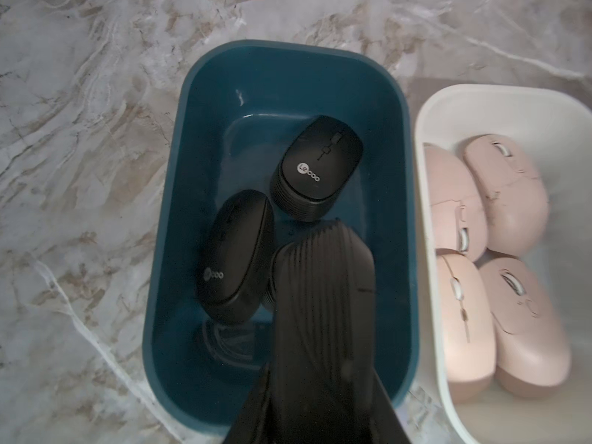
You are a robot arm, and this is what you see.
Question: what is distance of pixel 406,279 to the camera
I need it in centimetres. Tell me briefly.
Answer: The estimated depth of pixel 406,279 from the camera is 16.1 cm.

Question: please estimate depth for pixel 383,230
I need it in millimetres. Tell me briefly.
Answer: Seen from the camera, pixel 383,230 lies at a depth of 200 mm.

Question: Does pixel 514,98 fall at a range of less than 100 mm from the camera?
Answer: Nope

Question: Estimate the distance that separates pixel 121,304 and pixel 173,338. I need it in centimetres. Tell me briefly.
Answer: distance from pixel 121,304 to pixel 173,338 is roughly 8.0 cm

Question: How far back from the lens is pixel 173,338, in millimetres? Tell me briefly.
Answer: Pixel 173,338 is at a depth of 162 mm.

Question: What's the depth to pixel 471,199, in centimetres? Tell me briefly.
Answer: Pixel 471,199 is at a depth of 20.1 cm.

